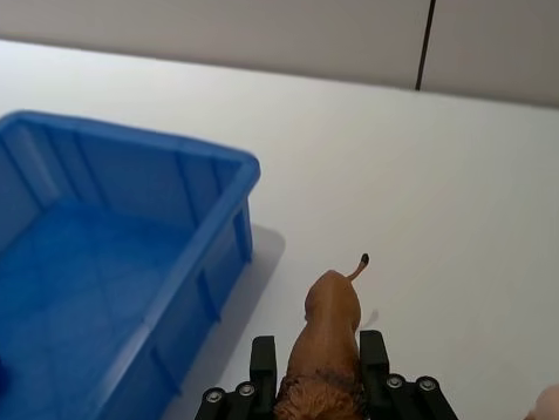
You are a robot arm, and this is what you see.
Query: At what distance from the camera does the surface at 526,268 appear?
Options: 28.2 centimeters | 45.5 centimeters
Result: 28.2 centimeters
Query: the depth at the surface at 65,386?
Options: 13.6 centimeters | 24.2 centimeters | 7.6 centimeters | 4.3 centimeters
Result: 24.2 centimeters
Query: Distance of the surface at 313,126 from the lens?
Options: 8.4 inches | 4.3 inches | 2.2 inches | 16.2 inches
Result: 16.2 inches
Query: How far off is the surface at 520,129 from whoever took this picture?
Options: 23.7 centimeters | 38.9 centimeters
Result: 38.9 centimeters
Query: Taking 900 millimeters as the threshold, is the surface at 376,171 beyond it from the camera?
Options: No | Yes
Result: No
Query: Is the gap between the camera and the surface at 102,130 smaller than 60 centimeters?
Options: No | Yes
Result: Yes
